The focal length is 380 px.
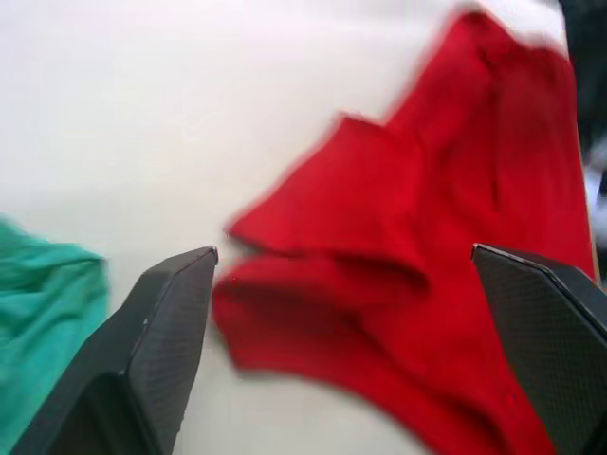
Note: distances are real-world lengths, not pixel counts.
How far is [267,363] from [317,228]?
67 mm

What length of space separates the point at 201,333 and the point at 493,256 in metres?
0.073

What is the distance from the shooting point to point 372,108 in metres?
0.263

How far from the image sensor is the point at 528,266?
0.076m

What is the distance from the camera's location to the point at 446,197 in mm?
229

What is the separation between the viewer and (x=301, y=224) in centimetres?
18.2

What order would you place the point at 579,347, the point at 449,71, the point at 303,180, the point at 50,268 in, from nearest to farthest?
the point at 579,347
the point at 50,268
the point at 303,180
the point at 449,71

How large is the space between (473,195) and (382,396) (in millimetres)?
142

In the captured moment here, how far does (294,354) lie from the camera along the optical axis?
151mm

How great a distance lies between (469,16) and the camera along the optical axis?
1.182 ft

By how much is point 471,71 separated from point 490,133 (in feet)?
0.180

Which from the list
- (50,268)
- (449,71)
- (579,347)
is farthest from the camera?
(449,71)

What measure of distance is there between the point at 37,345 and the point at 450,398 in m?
0.156

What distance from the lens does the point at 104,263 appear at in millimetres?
153

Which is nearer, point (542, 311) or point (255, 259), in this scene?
point (542, 311)

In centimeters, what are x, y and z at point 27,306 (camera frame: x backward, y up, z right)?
(-11.9, -2.6, -8.9)

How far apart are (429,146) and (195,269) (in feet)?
0.683

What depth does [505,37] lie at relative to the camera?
0.339 metres

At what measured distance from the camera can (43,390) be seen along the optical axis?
0.114 m

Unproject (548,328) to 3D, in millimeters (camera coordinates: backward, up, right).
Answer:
(-68, -19, 46)

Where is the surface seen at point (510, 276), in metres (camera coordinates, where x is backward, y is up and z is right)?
(-0.082, -0.011, 0.046)

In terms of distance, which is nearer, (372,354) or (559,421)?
(559,421)
